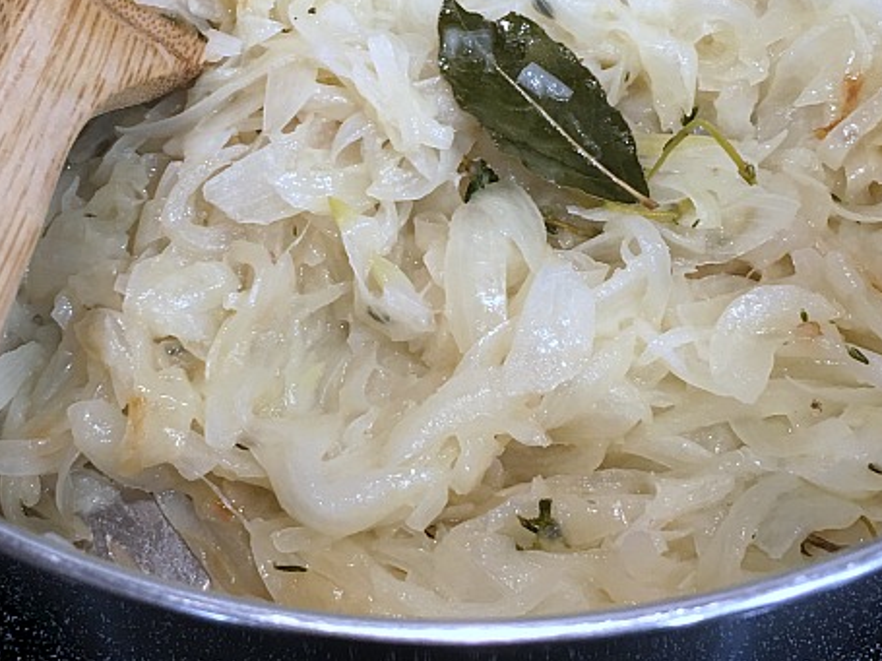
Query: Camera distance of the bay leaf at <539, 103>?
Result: 36.4 cm
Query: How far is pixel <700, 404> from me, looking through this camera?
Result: 34.2 cm
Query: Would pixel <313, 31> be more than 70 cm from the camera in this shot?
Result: no
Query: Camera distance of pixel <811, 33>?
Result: 38.1 cm
